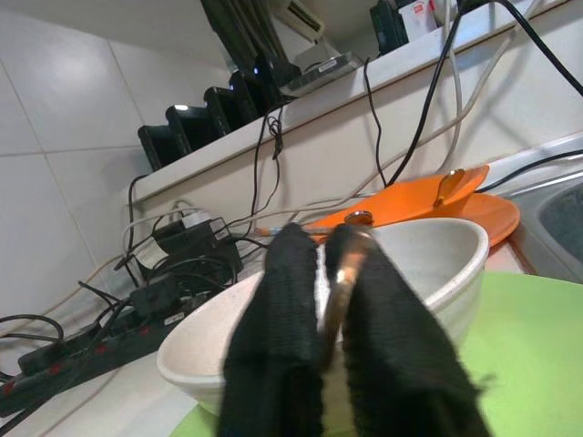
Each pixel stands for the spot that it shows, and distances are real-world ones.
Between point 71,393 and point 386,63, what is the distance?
0.577m

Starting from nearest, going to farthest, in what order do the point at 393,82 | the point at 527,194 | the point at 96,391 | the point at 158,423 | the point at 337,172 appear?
1. the point at 158,423
2. the point at 96,391
3. the point at 527,194
4. the point at 393,82
5. the point at 337,172

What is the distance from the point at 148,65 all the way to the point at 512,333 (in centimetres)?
107.2

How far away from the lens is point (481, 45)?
499 mm

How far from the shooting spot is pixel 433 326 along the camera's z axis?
0.065 m

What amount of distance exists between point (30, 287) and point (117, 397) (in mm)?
361

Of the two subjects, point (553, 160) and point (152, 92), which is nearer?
point (553, 160)

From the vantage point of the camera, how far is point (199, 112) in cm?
77.3

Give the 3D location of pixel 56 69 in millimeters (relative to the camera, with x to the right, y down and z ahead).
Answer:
(-493, -310, 752)

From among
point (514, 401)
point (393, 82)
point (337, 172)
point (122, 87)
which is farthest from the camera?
point (122, 87)

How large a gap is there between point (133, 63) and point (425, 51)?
76.4 cm

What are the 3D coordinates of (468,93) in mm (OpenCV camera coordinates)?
(251, -182, 527)

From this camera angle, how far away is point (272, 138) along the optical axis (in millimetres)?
626

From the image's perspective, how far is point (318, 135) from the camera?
2.029 ft

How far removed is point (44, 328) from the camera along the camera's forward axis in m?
0.567

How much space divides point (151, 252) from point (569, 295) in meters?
0.581

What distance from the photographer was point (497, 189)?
0.516 m

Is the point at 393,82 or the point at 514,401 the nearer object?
the point at 514,401

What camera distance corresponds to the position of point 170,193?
0.770 metres

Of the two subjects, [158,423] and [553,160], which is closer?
[158,423]

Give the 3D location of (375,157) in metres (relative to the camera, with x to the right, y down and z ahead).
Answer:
(0.130, -0.100, 0.589)

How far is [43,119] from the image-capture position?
27.23 inches

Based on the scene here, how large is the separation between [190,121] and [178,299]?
437 millimetres
